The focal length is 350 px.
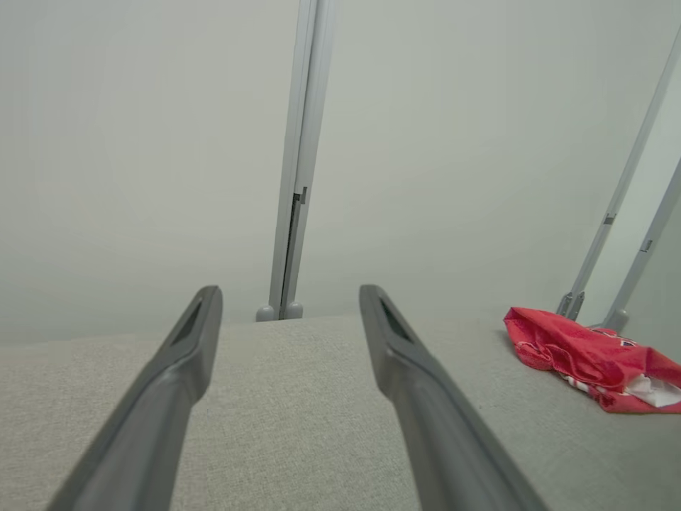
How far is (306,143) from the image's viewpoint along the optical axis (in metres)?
0.675

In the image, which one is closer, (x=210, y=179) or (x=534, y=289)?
(x=210, y=179)

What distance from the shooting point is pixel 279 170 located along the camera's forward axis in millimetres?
661

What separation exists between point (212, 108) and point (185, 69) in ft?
0.227

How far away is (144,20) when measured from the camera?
19.11 inches

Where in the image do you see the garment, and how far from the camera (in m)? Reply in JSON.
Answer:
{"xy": [596, 358], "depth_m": 0.412}

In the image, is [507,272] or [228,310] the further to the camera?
[507,272]

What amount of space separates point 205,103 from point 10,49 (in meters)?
0.271

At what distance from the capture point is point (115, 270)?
1.910 feet

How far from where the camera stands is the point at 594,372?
406 millimetres

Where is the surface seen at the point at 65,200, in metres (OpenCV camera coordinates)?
(-0.443, -0.091, 0.511)

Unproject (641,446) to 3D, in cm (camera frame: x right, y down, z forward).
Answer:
(28.6, 18.2, 34.3)

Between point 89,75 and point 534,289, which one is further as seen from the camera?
point 534,289

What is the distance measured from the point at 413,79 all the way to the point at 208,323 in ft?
2.494

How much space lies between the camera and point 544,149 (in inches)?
36.99

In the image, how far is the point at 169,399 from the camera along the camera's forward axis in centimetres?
6.3

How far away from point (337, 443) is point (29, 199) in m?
0.583

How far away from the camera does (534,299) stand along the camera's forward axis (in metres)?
1.157
